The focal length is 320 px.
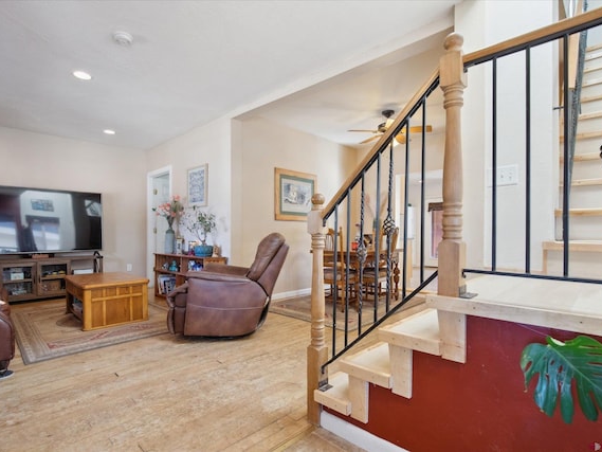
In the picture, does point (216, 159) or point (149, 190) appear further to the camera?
point (149, 190)

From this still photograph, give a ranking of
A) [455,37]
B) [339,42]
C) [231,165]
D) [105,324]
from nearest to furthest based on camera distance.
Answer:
[455,37], [339,42], [105,324], [231,165]

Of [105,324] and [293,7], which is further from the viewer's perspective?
[105,324]

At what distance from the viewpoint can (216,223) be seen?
4.43 meters

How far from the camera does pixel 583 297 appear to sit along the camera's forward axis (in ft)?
4.15

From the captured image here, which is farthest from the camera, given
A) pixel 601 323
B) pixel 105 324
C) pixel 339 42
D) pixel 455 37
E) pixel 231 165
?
pixel 231 165

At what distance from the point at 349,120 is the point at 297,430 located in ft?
13.6

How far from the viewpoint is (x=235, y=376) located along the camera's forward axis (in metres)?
2.21

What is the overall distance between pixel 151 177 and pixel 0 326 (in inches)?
165

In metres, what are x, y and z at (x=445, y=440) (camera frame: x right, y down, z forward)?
(0.57, 0.85, 1.28)

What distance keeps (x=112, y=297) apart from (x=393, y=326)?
300 cm

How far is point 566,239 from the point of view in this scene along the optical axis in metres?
1.07

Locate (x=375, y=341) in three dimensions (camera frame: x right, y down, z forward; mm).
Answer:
(644, 1008, 2830)

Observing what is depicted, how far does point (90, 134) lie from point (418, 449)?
5893mm

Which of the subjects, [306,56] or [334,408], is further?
[306,56]

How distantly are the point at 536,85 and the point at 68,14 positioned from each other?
3.29 metres

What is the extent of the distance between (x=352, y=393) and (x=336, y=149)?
5018 mm

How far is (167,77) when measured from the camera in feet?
10.8

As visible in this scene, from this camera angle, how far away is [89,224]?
204 inches

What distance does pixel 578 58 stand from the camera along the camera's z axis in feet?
8.19

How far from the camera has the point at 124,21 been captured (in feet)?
7.82

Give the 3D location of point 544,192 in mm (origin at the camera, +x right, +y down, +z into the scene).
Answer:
(1557, -218, 2098)

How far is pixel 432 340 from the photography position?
4.18 feet
